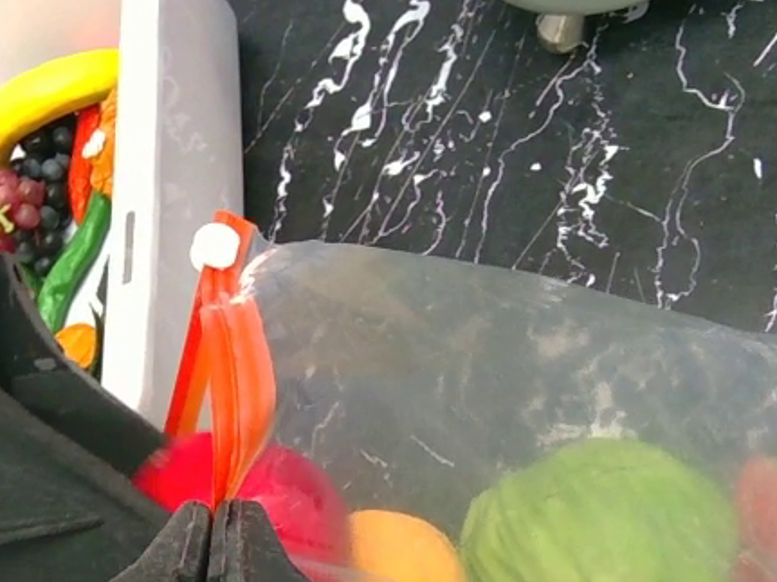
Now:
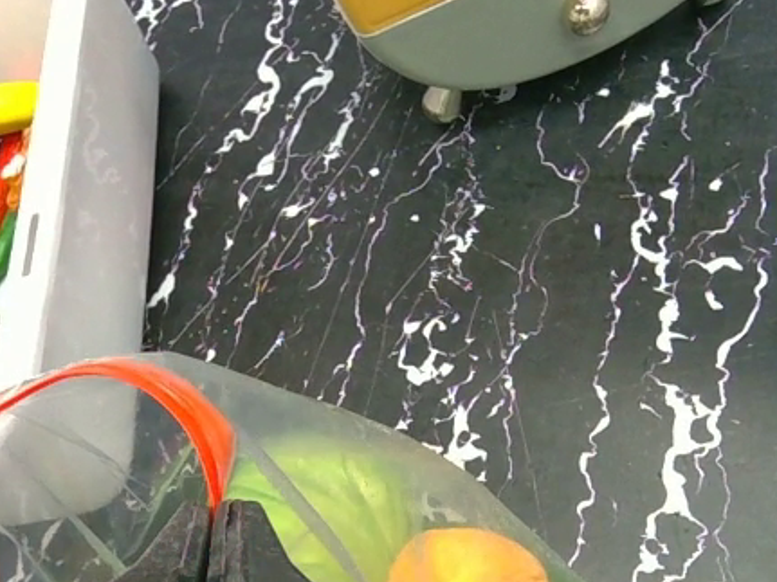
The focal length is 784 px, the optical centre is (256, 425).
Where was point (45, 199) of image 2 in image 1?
[140, 195]
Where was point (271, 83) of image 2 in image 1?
[360, 23]
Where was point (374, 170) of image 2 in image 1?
[484, 114]
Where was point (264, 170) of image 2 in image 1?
[360, 123]
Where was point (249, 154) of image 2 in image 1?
[342, 106]
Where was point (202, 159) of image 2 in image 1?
[291, 116]
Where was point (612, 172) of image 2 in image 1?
[773, 94]
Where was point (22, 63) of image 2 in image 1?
[94, 25]
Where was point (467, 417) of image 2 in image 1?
[611, 392]
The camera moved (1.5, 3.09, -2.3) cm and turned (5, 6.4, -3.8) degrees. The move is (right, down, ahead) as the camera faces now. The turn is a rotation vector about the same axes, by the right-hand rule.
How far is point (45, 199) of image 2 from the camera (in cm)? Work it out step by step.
Match in image 1: (140, 195)
Lens distortion: small
Without the rotation = (140, 195) rotated by (-5, -6.4, 3.8) degrees = (66, 253)
Parallax in y = 253 - 199 = 54 px
Pixels from centre = 253 - 425 = -172 px
Depth = (focal length * move down - pixels from centre * move ahead) / parallax = (784 * 3.09 - (-172) * (-2.3)) / 54 = (2422.56 - 395.6) / 54 = 2026.96 / 54 = 37.5 cm
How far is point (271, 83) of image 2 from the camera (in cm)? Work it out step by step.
Match in image 1: (360, 23)
Lens distortion: small
Without the rotation = (360, 23) rotated by (-5, -6.4, 3.8) degrees = (292, 114)
Parallax in y = 114 - 83 = 31 px
Pixels from centre = 114 - 425 = -311 px
Depth = (focal length * move down - pixels from centre * move ahead) / parallax = (784 * 3.09 - (-311) * (-2.3)) / 31 = (2422.56 - 715.3) / 31 = 1707.26 / 31 = 55.1 cm
